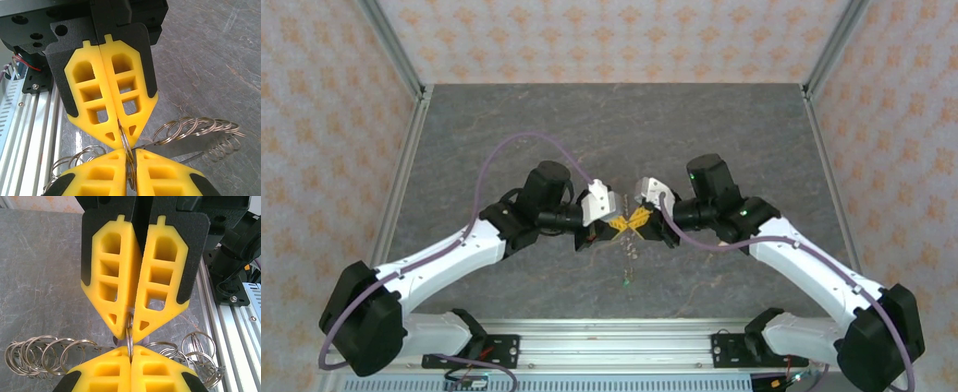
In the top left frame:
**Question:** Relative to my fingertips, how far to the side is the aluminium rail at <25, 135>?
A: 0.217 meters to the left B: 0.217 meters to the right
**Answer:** A

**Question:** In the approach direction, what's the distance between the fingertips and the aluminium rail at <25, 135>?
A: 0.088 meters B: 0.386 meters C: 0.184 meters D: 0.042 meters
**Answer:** C

